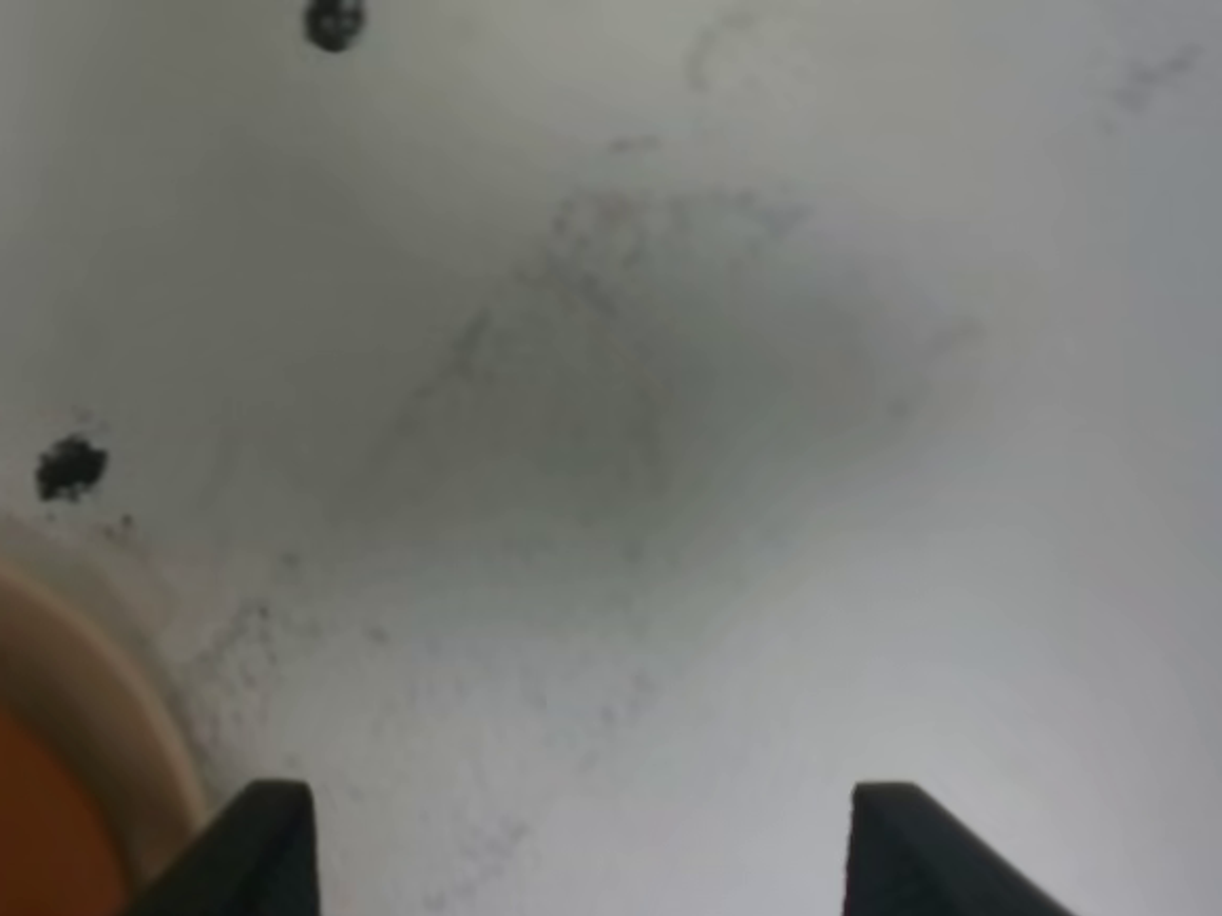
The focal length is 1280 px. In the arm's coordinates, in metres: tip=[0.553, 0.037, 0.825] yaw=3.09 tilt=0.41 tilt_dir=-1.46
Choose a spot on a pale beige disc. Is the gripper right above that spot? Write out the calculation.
Pale beige disc: pixel (136, 684)
Going straight down, the gripper lands at: (612, 696)
Error right in the image ~ -0.079 m
Error up in the image ~ 0.002 m
Image right, in the arm's axes = (cos(yaw), sin(yaw)) = (cos(3.09), sin(3.09)) = (-0.999, 0.052)
Image up, in the arm's axes = (-sin(yaw), cos(yaw)) = (-0.052, -0.999)
Move = error right * image right + error up * image up = -0.079 * (-0.999, 0.052) + 0.002 * (-0.052, -0.999) = (0.079, -0.006) m
New position = tip + move = (0.553, 0.037) + (0.079, -0.006) = (0.632, 0.031) m
Length of the move = sqrt(0.079**2 + (-0.006)**2) = 0.079 m
Lined up (within 0.02 m)? 0.079 >= 0.02, so no
